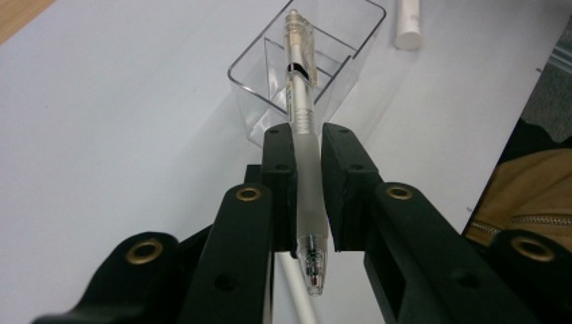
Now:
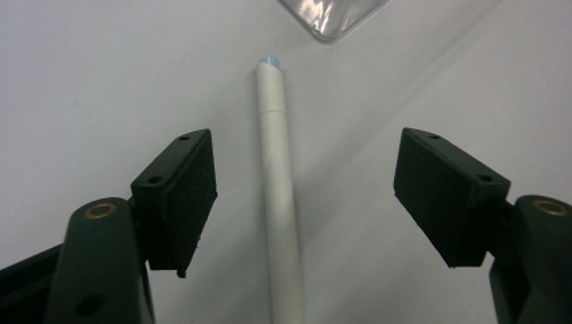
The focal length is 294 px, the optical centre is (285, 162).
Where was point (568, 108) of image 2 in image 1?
[432, 168]
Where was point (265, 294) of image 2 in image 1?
[294, 312]
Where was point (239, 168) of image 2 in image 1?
hidden
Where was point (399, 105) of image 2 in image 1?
hidden
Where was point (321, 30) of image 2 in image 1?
hidden
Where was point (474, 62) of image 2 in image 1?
[376, 154]
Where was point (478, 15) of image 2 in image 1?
[373, 126]
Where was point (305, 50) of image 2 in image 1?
hidden
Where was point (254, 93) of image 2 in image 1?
hidden
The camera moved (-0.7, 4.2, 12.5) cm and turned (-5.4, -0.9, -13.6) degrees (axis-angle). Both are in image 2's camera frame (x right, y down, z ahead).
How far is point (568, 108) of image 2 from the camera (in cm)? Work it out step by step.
Match in image 1: (432, 168)
Lens distortion: small
Corrected for the turn = (432, 168) rotated by (5.4, 0.9, 13.6) degrees = (435, 176)
Shift in x = 435 − 568 = -133 px
Pixels from centre = 435 − 285 = 150 px
Depth = (focal length × move right − pixels from centre × move ahead) / shift = (294 × (-0.7) − 150 × 12.5) / (-133) = (-205.8 − 1875) / (-133) = -2080.8 / (-133) = 15.6 cm
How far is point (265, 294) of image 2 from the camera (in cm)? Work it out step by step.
Match in image 1: (294, 312)
Lens distortion: small
Corrected for the turn = (294, 312) rotated by (5.4, 0.9, 13.6) degrees = (267, 277)
Shift in y = 277 − 294 = -17 px
Pixels from centre = 277 − 162 = 115 px
Depth = (focal length × move down − pixels from centre × move ahead) / shift = (294 × 4.2 − 115 × 12.5) / (-17) = (1234.8 − 1437.5) / (-17) = -202.7 / (-17) = 11.9 cm
